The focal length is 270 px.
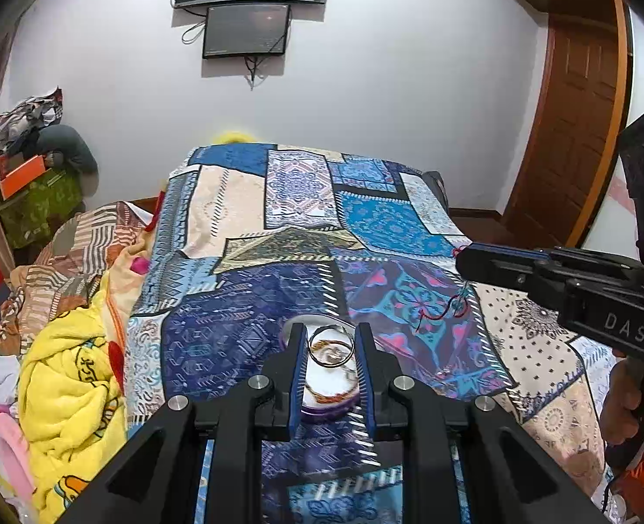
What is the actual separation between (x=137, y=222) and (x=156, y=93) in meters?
0.796

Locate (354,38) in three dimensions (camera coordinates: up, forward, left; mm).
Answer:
(1159, 1019, -151)

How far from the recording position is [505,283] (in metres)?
0.108

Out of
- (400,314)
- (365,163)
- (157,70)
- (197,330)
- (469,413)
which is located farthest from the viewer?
(157,70)

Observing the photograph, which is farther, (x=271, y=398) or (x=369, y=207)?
(x=369, y=207)

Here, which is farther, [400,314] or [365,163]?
[365,163]

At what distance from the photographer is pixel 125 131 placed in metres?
1.023

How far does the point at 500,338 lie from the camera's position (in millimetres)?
307

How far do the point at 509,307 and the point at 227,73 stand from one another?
4.690 ft

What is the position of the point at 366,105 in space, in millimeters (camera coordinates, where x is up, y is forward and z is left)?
(865, 1288, -240)

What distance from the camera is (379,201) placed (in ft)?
2.247

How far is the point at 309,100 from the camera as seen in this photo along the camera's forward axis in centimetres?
121.7

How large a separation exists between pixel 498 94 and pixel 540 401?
2.008 meters

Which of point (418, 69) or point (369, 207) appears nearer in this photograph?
point (369, 207)

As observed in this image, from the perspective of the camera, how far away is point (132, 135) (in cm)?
105.2

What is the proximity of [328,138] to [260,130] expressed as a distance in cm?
37.6

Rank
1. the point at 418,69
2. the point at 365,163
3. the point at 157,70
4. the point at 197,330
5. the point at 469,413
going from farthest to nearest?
the point at 418,69
the point at 157,70
the point at 365,163
the point at 197,330
the point at 469,413

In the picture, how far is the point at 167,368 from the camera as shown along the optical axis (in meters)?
0.228

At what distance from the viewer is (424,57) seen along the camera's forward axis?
1.124 m

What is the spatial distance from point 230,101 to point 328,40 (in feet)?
1.935

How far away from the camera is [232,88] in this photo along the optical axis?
1.080 m

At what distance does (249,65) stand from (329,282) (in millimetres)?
1270

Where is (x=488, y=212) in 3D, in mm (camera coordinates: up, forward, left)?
(441, 1983, -1450)
